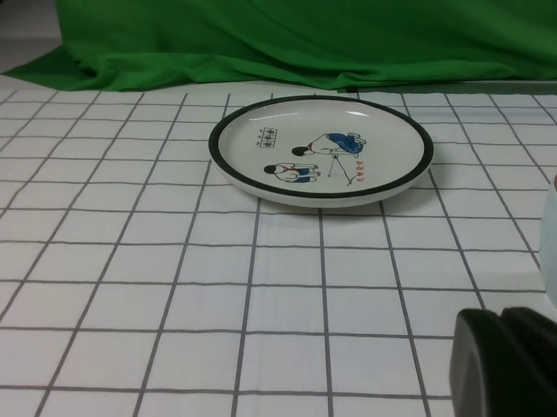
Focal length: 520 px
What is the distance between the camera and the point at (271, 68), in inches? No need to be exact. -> Around 24 inches
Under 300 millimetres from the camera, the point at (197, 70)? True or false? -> False
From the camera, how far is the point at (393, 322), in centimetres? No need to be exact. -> Around 31 centimetres
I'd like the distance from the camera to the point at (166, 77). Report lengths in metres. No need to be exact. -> Around 0.60 metres
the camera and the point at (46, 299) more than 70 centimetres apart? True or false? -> False
